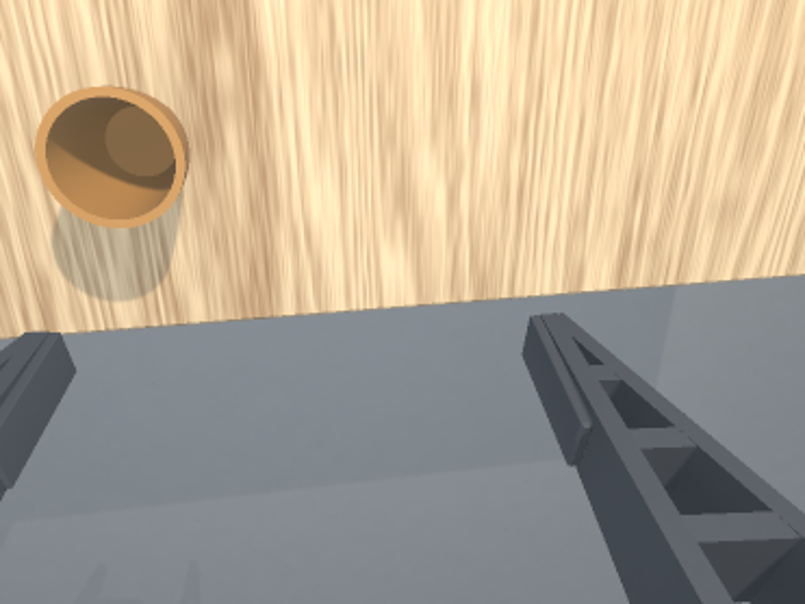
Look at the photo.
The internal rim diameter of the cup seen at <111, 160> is 1.5 inches.
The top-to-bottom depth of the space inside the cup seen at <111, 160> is 1.5 inches.
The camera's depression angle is 62 degrees.
